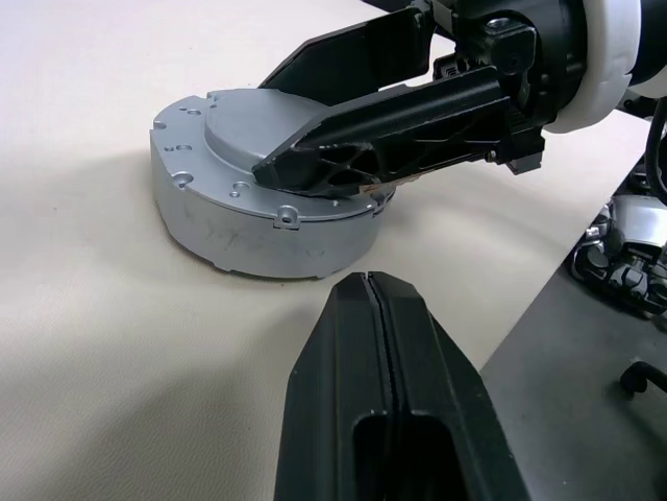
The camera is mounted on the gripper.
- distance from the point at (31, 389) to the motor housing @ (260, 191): 0.077 metres
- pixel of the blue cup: No blue cup visible
